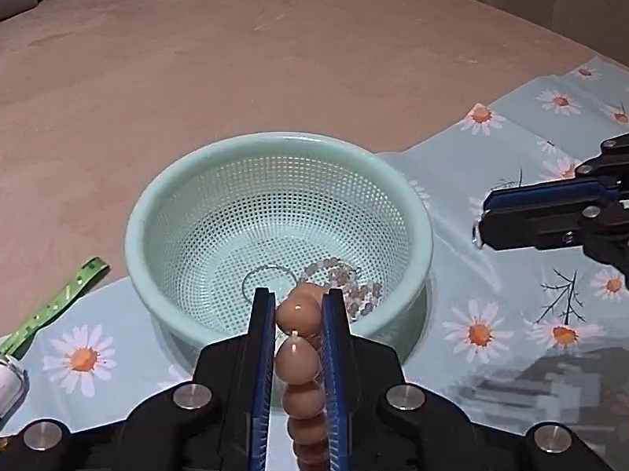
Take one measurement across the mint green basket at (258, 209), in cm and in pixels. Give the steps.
Actual size ≈ 20.8 cm
Opposite edges: (124, 246), (431, 234)
Apparent size = √((431 − 124)² + (246 − 234)²) = 307 px
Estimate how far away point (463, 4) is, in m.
0.88
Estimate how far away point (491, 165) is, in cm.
47.2
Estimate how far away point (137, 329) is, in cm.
34.5
